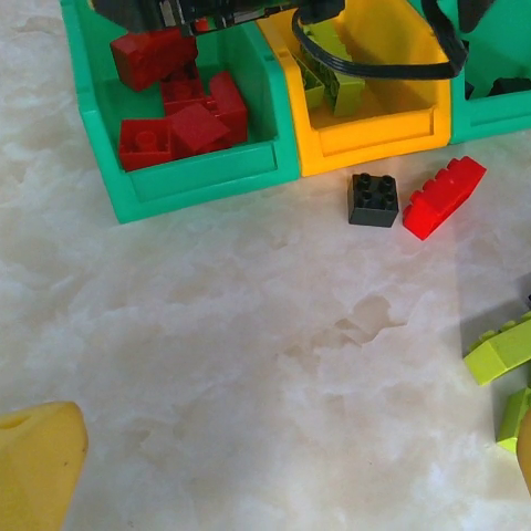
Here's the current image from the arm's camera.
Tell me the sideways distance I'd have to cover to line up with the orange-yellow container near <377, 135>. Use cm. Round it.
right by 5 cm
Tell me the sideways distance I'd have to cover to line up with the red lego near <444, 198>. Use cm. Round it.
right by 10 cm
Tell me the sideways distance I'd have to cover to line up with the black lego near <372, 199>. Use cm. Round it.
right by 5 cm
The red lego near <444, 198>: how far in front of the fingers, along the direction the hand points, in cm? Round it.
22 cm
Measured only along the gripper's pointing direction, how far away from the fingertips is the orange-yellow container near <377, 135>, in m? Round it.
0.25 m
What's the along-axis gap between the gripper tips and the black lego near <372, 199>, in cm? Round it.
22 cm
